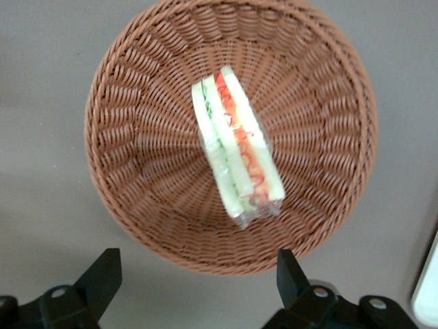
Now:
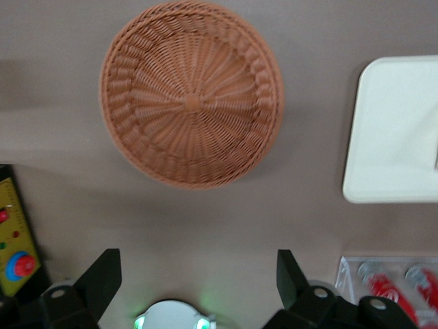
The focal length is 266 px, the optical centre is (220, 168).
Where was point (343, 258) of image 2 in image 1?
out of view
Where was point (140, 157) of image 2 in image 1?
[129, 208]
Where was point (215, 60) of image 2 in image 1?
[273, 88]
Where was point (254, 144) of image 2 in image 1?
[310, 221]
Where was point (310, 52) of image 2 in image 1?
[406, 103]
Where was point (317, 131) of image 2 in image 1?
[393, 213]
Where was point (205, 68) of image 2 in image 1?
[256, 96]
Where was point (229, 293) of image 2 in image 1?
out of view
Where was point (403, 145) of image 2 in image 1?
out of view
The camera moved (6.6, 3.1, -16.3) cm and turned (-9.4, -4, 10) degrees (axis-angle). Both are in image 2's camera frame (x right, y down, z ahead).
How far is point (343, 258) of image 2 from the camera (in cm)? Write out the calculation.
Same point in image 1: out of view, so can't triangulate
Estimated depth: about 59.1 cm
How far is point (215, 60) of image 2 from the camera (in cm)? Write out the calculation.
Same point in image 1: (273, 88)
Lens distortion: small
Corrected for the turn = (273, 88) rotated by (9.4, 4, -10) degrees = (277, 25)
Disparity in x = 277 - 215 = 62 px
Pixels from centre = 277 - 220 = 57 px
Depth = (focal length * move right - pixels from centre * move ahead) / disparity = (266 * 6.6 - 57 * (-16.3)) / 62 = (1755.6 - (-929.1)) / 62 = 2684.7 / 62 = 43.3 cm
